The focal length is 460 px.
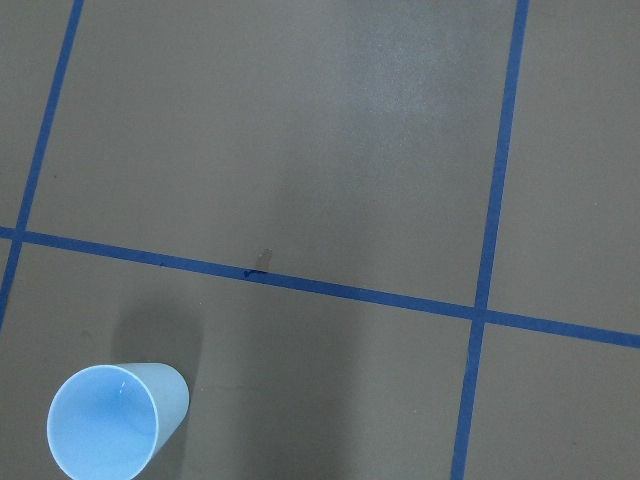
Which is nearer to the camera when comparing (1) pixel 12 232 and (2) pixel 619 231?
(2) pixel 619 231

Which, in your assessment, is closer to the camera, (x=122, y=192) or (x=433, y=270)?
(x=433, y=270)

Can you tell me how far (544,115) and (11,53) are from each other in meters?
0.48

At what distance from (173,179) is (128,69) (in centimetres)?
11.3

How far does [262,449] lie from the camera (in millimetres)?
369

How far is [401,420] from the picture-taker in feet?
1.19

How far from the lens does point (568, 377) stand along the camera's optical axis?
0.36 metres

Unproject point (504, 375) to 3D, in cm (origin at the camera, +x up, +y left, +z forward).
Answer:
(-10.7, -14.4, 36.1)

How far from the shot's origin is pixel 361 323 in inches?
14.72

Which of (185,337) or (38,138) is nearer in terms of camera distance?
(185,337)

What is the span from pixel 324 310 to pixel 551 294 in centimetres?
18.1

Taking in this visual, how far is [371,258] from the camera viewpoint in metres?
0.38

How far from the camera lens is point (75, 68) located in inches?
16.58

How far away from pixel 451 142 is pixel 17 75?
398mm

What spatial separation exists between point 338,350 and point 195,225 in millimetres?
160

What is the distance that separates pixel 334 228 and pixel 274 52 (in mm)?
166

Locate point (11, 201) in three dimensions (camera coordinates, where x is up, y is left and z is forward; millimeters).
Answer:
(33, 276, 411)

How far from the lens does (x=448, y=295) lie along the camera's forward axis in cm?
37.1

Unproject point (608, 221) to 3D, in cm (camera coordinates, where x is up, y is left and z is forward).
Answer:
(1.3, -23.0, 36.7)

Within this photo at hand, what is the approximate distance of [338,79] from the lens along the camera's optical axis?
39.9 cm

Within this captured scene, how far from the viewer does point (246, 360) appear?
0.38 m
